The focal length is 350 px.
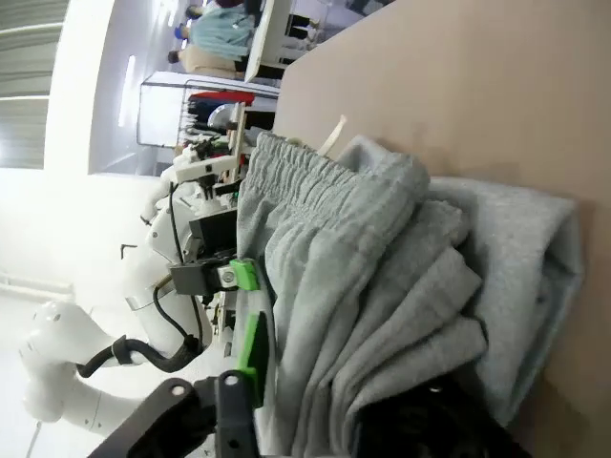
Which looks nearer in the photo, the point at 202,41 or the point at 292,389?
the point at 292,389

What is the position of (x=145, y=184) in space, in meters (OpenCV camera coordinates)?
(-1.921, -0.643, 3.816)

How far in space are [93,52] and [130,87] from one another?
1.523m

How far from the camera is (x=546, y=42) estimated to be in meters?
0.100

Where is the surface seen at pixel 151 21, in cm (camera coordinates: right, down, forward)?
(-252.1, -354.1, 446.2)

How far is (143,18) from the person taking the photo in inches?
161.43

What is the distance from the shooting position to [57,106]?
10.157 feet

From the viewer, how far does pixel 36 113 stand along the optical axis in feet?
10.000

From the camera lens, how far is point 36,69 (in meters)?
2.818

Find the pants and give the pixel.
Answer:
[382,248]

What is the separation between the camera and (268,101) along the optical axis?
4.143 m

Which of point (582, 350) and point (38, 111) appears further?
point (38, 111)

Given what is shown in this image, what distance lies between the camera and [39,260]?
145.44 inches

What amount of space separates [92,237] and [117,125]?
1.729 m

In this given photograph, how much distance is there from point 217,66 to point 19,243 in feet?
11.530

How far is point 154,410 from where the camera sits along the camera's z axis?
0.081 m

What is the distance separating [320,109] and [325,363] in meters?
0.355

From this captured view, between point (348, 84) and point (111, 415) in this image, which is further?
point (111, 415)
